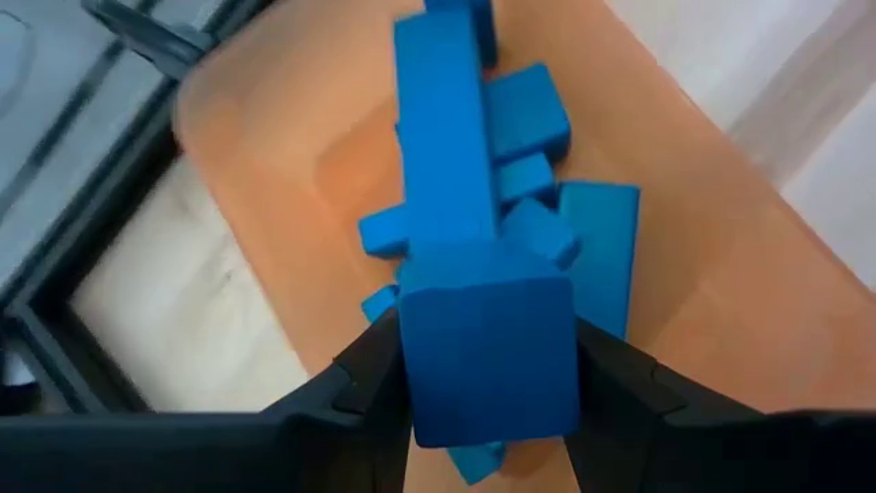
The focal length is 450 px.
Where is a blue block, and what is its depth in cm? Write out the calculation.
Position in the image: (537, 228)
Opposite edges: (508, 213), (578, 250)
Size in the image = √((578 - 508)² + (250 - 213)²) = 79 px
Real size ≈ 2.5 cm
Depth = focal length × real size / size in the image = 450 × 2.5 / 79 = 14.2 cm
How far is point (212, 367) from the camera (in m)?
0.211
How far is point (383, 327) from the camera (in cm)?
8.9
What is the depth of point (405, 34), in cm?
15.1
